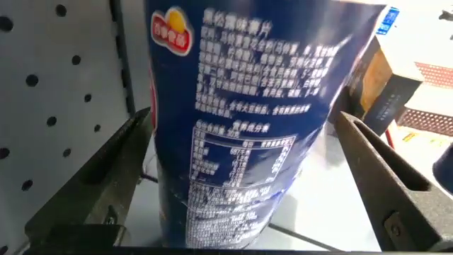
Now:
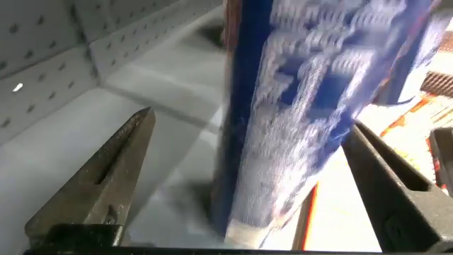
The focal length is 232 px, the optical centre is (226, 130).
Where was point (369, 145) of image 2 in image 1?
on the gripper
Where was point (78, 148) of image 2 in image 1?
out of view
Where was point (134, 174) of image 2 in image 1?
on the gripper
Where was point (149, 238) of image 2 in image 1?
out of view
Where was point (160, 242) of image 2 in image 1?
out of view
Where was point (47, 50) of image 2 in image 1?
hidden
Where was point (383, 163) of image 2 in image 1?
on the gripper
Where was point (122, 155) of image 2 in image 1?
on the gripper
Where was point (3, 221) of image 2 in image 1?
out of view
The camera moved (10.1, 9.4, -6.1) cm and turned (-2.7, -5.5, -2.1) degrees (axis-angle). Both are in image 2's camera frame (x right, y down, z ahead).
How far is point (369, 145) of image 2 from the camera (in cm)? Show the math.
Match in image 1: it moves with the camera, so can't triangulate
Estimated depth: about 9.6 cm
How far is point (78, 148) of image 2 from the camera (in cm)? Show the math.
Match in image 1: out of view, so can't triangulate
Estimated depth: about 20.8 cm
